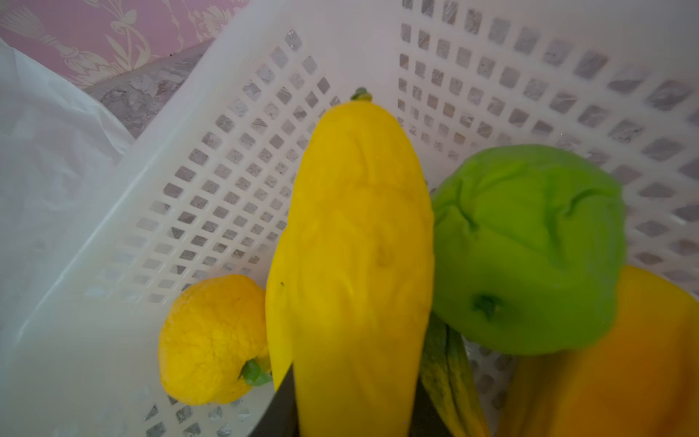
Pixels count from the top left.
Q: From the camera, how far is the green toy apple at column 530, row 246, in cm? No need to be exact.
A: approx. 8 centimetres
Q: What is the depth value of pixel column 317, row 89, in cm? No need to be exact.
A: approx. 14 centimetres
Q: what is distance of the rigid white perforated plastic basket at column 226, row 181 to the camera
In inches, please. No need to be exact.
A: approx. 6 inches
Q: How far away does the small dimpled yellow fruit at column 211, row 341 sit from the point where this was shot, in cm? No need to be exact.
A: approx. 12 centimetres
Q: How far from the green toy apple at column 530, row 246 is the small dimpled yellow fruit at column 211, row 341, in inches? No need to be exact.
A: approx. 6 inches
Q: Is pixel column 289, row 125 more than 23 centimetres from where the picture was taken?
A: no
